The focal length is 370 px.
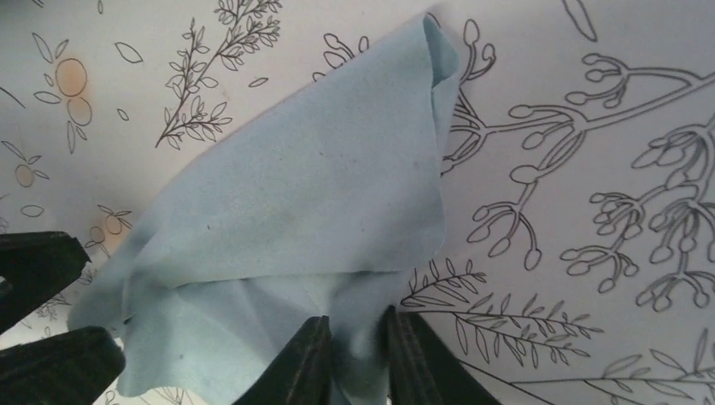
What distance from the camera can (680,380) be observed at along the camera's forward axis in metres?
0.08

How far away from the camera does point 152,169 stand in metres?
0.11

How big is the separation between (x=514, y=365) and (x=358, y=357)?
3.9cm

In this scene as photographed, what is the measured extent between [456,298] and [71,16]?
135 millimetres

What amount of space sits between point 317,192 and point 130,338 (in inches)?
3.19

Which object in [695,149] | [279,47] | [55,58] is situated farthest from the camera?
[55,58]

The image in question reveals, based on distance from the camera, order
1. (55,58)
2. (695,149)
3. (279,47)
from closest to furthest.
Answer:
(695,149) < (279,47) < (55,58)

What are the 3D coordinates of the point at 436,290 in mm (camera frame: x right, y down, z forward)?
(20, 22, 91)

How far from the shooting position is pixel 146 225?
110 mm

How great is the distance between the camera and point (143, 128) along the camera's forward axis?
0.11m

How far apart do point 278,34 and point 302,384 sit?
7.8 cm

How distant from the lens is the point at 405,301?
0.09 m

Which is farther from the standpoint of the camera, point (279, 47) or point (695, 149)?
point (279, 47)

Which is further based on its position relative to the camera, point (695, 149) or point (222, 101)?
point (222, 101)

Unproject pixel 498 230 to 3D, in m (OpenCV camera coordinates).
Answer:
(0.032, 0.006, 0.084)

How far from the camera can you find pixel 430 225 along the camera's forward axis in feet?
0.29

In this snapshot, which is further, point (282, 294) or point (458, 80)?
point (282, 294)

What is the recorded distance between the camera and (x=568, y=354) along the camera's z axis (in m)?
0.09

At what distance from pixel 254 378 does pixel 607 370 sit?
0.09 meters

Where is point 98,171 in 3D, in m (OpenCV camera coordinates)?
(-0.082, -0.010, 0.116)

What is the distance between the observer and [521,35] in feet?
0.25

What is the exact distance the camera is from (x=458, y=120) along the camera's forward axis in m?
0.08

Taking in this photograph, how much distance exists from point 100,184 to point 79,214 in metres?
0.01
